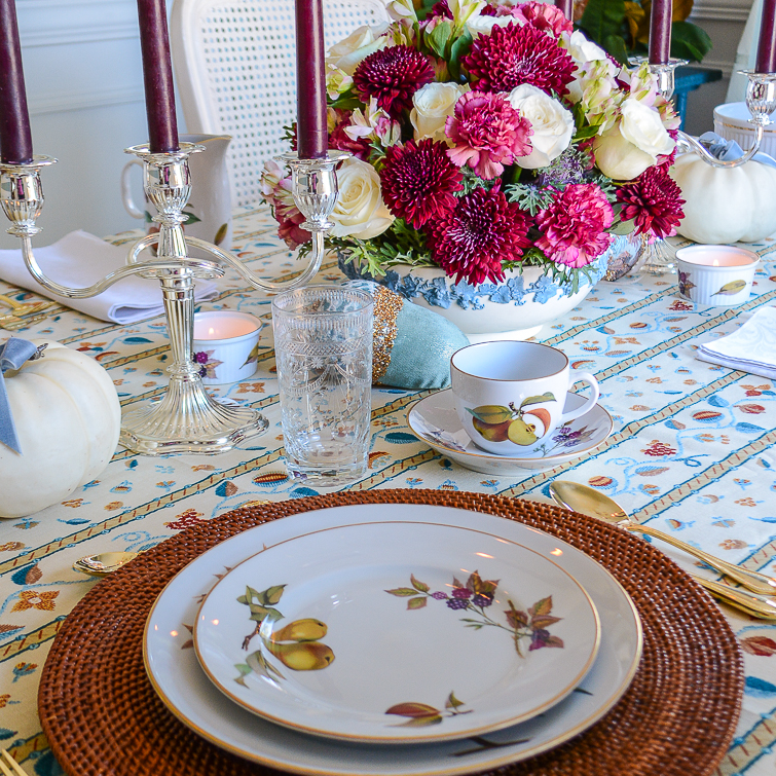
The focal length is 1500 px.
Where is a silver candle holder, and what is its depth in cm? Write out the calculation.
Position in the image: (176, 282)
Edge pixels: (136, 145), (226, 451)
Apparent span = sqrt((226 - 136)^2 + (451 - 145)^2) = 319 px
Physical span ≈ 23.8 cm
Distance = focal length * physical span / apparent span = 1500 * 23.8 / 319 = 111.9 cm
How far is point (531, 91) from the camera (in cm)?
118.7
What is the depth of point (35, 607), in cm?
89.2
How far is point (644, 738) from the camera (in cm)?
72.1
